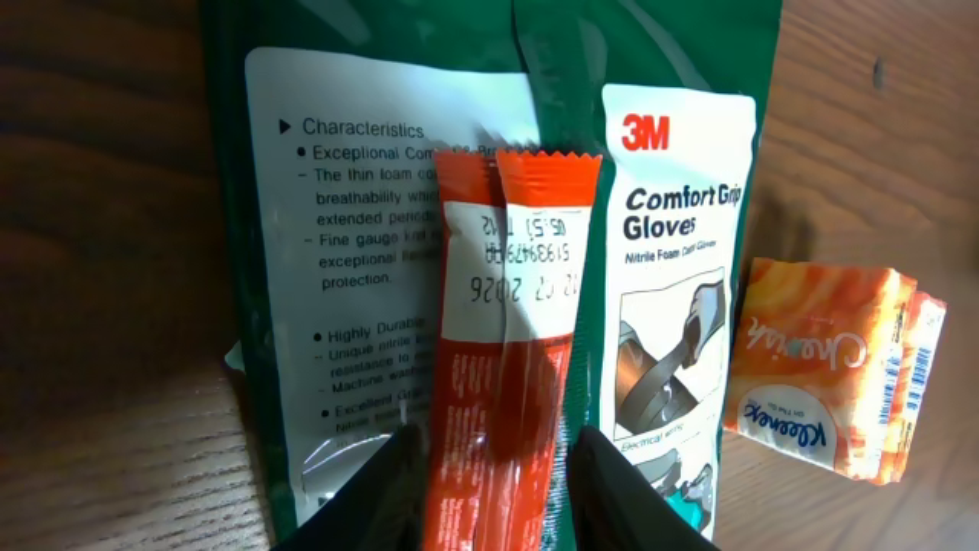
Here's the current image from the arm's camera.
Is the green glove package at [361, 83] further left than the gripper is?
Yes

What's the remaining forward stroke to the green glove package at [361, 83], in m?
Roughly 0.015 m

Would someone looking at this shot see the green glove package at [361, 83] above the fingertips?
Yes

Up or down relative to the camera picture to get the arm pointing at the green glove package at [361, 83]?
Up

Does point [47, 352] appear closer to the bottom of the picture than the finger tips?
No

